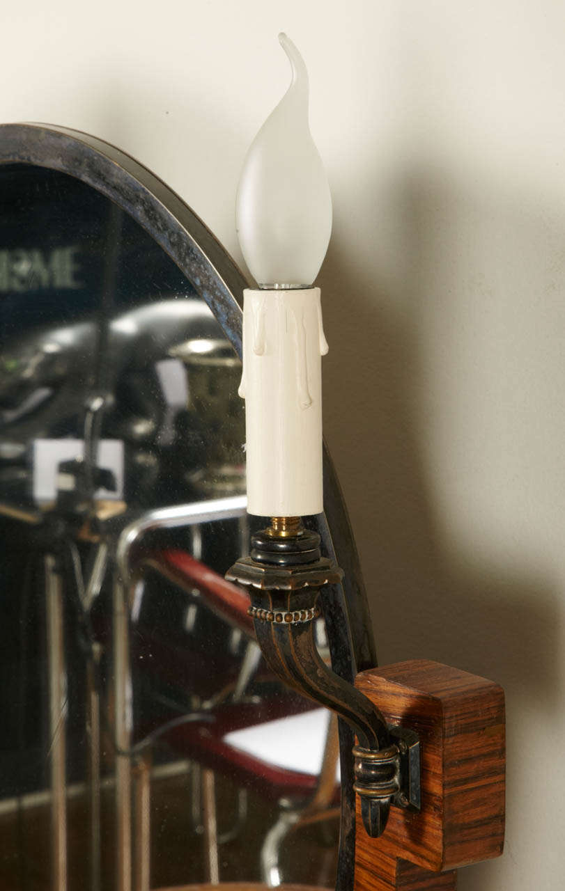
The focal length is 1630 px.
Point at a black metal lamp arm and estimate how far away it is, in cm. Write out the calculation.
Position in the image: (306, 672)
Edge pixels: (256, 535), (400, 805)
Size in the image = √((400 - 256)² + (805 - 535)²) = 306 px
Physical size ≈ 11.3 cm
Distance from the camera = focal length × physical size / size in the image = 1630 × 11.3 / 306 = 60.2 cm
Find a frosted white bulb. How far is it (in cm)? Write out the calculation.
Position in the image: (285, 193)
Edge pixels: (280, 285), (290, 41)
Size in the image = √((290 - 280)² + (285 - 41)²) = 244 px
Physical size ≈ 8.9 cm
Distance from the camera = focal length × physical size / size in the image = 1630 × 8.9 / 244 = 59.5 cm
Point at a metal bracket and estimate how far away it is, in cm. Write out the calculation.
Position in the image: (388, 778)
Edge pixels: (370, 836), (404, 728)
Size in the image = √((404 - 370)² + (836 - 728)²) = 113 px
Physical size ≈ 4.5 cm
Distance from the camera = focal length × physical size / size in the image = 1630 × 4.5 / 113 = 64.9 cm
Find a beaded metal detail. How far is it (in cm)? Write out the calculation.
Position in the image: (284, 614)
Edge pixels: (248, 614), (318, 614)
Size in the image = 318 - 248 = 70 px
Physical size ≈ 2.5 cm
Distance from the camera = focal length × physical size / size in the image = 1630 × 2.5 / 70 = 58.2 cm
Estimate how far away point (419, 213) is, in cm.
75.9
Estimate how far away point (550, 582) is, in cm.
72.0
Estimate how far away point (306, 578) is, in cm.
58.0
